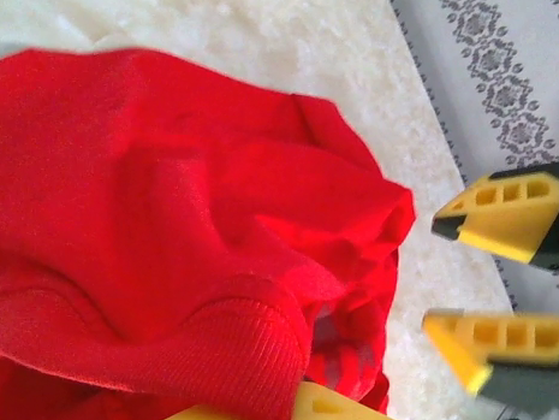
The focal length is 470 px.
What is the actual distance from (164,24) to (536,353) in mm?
345

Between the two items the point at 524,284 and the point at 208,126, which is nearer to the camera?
the point at 208,126

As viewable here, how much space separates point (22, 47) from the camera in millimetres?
294

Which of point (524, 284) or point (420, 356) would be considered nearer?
point (420, 356)

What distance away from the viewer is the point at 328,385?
11.35 inches

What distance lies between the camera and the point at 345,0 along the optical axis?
613 millimetres

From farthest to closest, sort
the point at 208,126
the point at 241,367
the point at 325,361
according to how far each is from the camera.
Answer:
the point at 208,126
the point at 325,361
the point at 241,367

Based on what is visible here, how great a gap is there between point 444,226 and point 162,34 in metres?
0.264

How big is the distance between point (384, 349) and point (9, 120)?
285 mm

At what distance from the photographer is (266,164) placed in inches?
13.60

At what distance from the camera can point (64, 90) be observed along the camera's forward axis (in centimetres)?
27.6

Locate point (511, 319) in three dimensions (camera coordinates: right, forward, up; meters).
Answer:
(0.097, 0.194, -0.046)

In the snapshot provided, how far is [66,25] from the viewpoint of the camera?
321 millimetres

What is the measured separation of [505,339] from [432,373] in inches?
12.00

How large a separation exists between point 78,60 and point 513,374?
0.293m

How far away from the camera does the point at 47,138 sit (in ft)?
0.803

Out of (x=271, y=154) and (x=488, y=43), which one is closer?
(x=271, y=154)

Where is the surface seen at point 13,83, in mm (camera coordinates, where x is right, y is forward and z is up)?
(-144, 257, 68)

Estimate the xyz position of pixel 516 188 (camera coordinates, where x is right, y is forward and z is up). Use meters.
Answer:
(0.119, 0.238, 0.011)

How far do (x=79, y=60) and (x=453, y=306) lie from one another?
0.458m

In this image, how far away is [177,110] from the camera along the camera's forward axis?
34.2cm

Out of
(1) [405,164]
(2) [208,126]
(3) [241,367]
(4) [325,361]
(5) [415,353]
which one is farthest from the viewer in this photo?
(1) [405,164]

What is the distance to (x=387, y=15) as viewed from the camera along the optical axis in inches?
27.15
